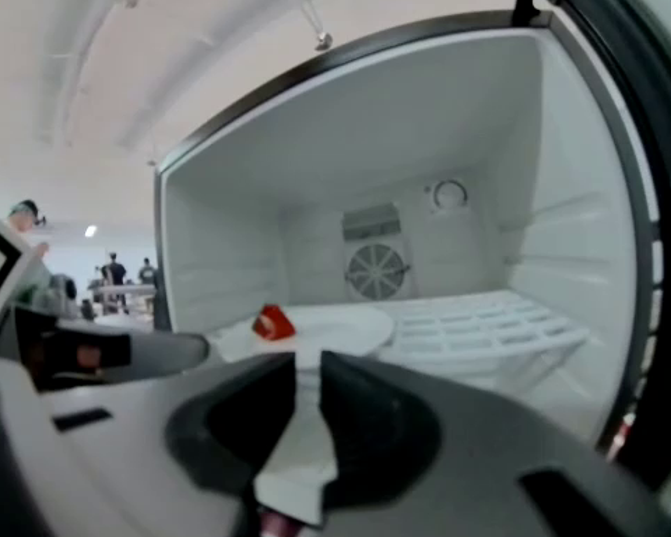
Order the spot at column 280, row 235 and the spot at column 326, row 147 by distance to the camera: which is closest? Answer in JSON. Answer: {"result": "spot at column 326, row 147"}
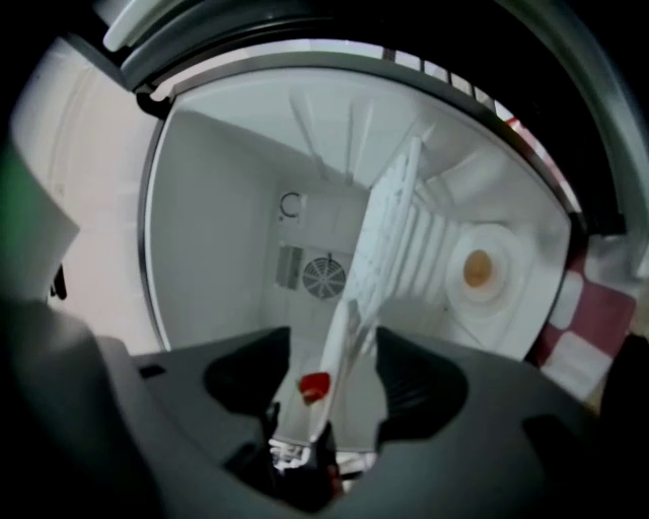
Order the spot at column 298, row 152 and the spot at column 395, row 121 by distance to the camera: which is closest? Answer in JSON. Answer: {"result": "spot at column 395, row 121"}
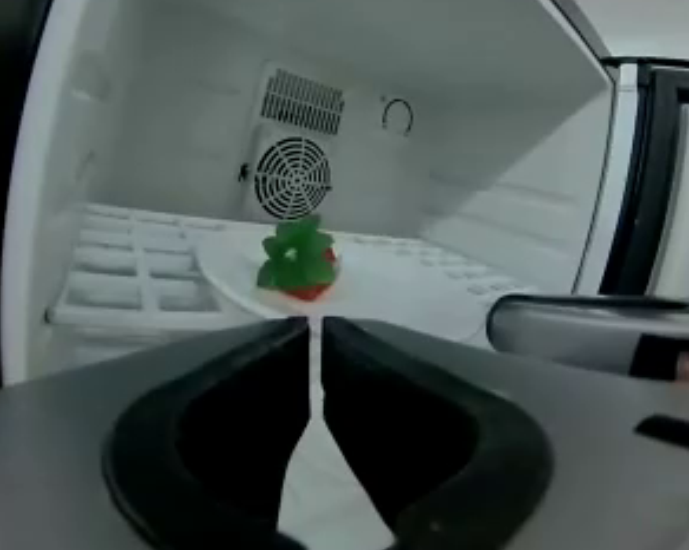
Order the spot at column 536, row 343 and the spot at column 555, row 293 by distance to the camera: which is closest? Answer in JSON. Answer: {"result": "spot at column 536, row 343"}
